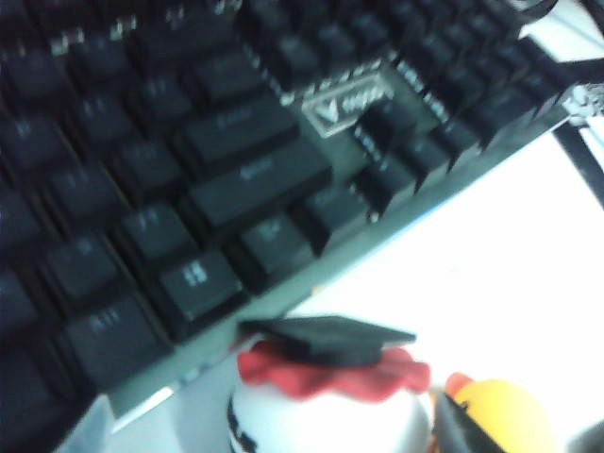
Question: Which side of the yellow doll at pixel x=505, y=419, left or right from the camera's view, can a gripper come in from sideways with no risk of bumping the white doll at pixel x=326, y=401?
Answer: right

Question: If the camera were centred on the yellow doll at pixel x=505, y=419 and should pan to centre the white doll at pixel x=326, y=401, which pan direction would be an error, left or right?
Answer: right

